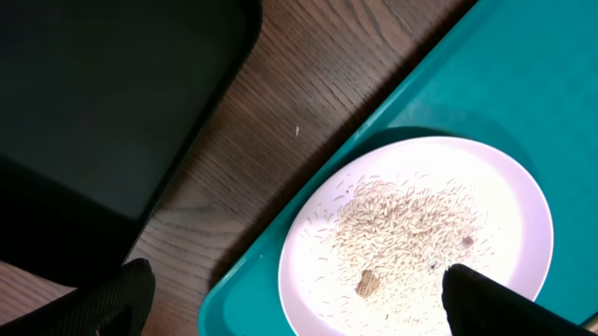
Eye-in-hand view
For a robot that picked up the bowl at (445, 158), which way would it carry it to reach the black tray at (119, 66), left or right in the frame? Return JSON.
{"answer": "left"}
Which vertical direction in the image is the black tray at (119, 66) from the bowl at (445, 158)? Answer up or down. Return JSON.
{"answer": "up"}
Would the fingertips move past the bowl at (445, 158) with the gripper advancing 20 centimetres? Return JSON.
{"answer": true}
